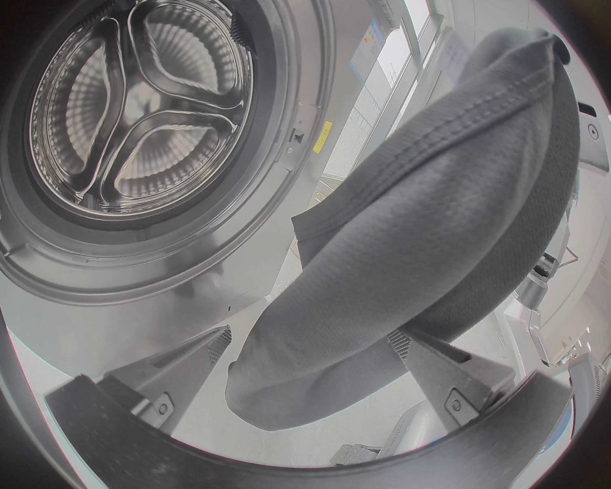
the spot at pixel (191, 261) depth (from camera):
210 mm
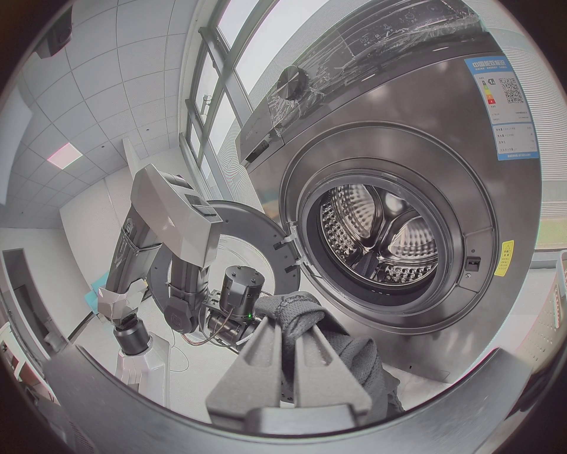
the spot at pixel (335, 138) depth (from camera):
209 mm
